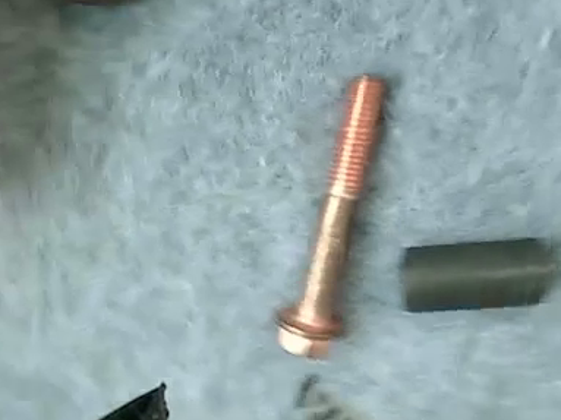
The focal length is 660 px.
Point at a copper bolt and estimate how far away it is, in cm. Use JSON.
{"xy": [308, 325], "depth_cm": 18.9}
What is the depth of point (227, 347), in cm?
20.2
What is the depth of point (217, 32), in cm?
16.8
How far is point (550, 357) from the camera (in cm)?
19.0
